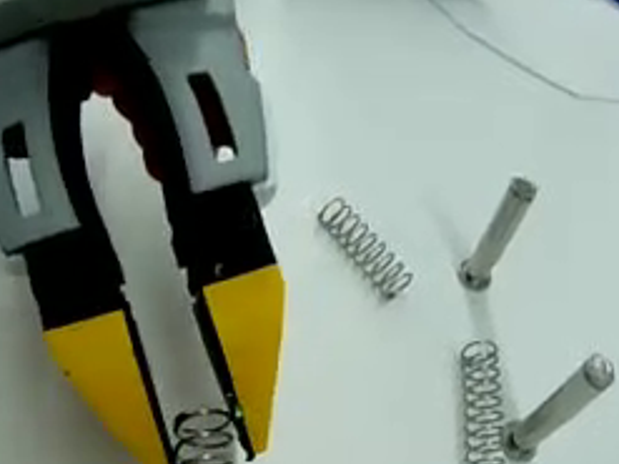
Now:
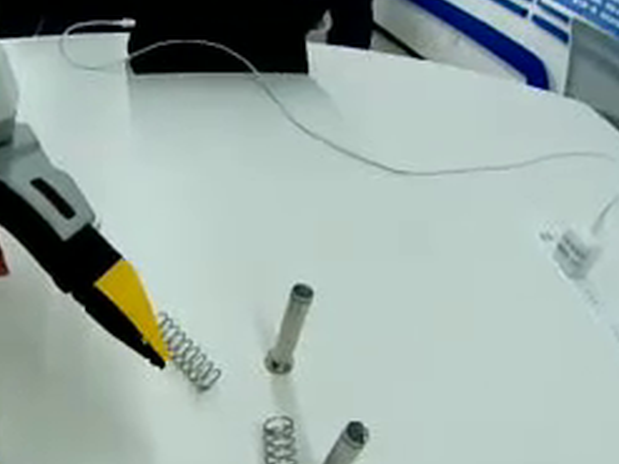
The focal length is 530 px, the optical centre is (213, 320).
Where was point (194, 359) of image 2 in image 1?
[379, 259]
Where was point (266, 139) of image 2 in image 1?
[435, 39]
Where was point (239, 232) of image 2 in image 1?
[417, 126]
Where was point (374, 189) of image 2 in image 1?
[553, 107]
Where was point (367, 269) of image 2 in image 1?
[557, 188]
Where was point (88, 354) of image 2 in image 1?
hidden
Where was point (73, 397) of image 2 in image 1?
hidden
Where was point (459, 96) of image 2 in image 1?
[618, 35]
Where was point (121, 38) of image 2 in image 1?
out of view
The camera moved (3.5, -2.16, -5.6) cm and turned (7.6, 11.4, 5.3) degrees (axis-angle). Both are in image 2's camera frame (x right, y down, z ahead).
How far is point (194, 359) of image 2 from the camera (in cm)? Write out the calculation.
Same point in image 1: (379, 259)
Lens distortion: too large to triangulate
Estimated depth ≈ 28.2 cm
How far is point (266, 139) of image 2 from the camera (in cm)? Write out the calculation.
Same point in image 1: (435, 39)
Lens distortion: too large to triangulate
Estimated depth ≈ 48.5 cm
